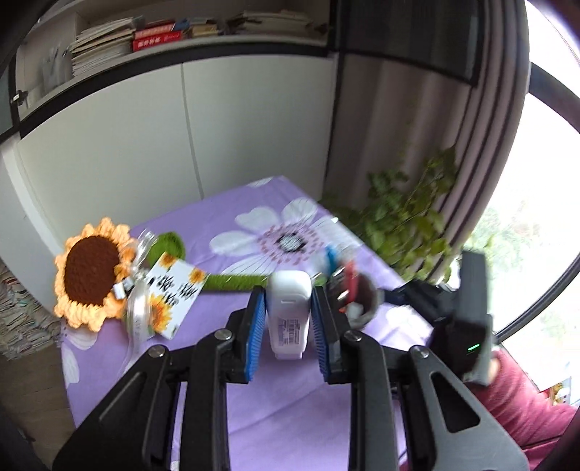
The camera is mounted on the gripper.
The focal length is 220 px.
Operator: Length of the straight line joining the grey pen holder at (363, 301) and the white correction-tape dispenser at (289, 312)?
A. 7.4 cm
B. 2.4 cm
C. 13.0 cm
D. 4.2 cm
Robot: C. 13.0 cm
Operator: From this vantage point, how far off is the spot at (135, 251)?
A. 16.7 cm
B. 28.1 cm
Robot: B. 28.1 cm
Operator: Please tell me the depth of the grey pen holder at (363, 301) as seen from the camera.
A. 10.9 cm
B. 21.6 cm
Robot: B. 21.6 cm
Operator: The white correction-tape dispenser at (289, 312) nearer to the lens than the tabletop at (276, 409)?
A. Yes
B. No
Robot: A. Yes
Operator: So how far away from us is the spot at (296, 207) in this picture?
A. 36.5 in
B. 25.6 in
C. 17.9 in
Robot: C. 17.9 in
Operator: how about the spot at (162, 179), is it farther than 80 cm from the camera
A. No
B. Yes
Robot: A. No
